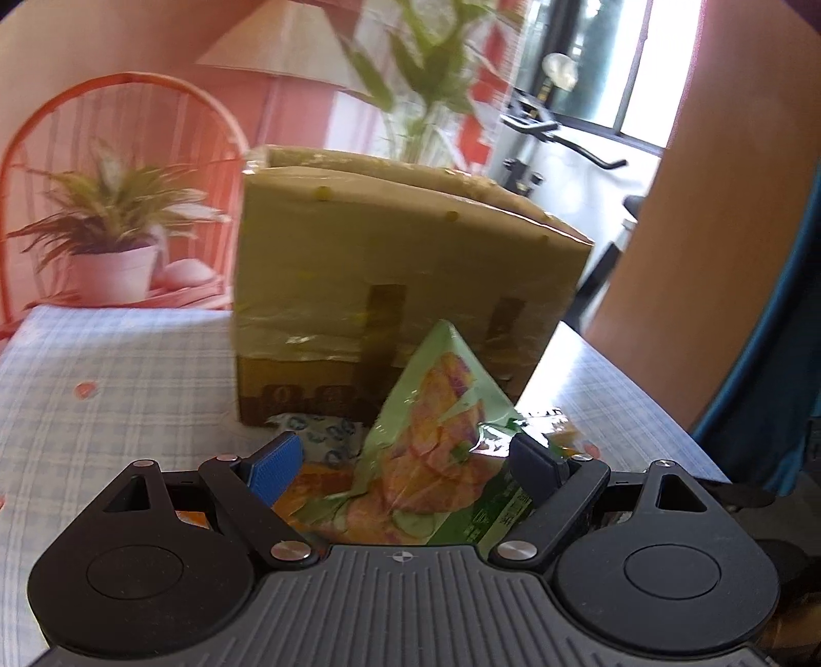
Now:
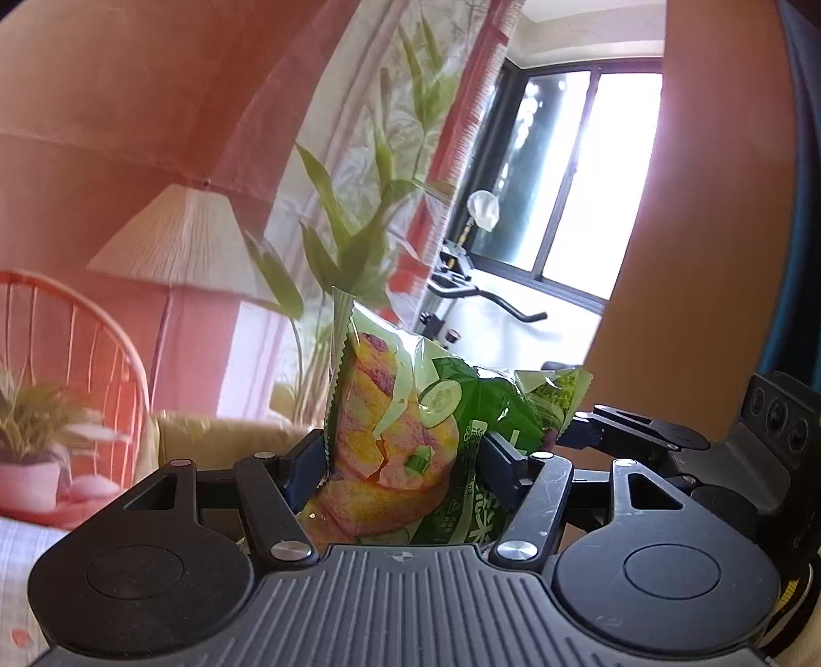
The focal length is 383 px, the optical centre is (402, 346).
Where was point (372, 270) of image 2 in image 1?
[454, 76]
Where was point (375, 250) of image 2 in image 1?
[455, 59]
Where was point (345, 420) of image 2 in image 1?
moved
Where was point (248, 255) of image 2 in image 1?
[342, 53]
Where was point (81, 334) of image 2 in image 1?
[190, 118]
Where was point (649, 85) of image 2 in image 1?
out of view
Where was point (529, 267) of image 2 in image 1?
[609, 124]
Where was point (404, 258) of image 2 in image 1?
[482, 71]
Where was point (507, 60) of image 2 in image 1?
out of view
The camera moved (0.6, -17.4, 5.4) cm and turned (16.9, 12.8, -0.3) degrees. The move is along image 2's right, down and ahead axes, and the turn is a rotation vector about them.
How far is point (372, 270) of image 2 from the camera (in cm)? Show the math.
Match in image 1: (454, 76)
Lens distortion: too large to triangulate
Estimated depth ≈ 63.5 cm
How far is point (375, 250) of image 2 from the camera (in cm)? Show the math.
Match in image 1: (455, 59)
Lens distortion: too large to triangulate
Estimated depth ≈ 62.1 cm
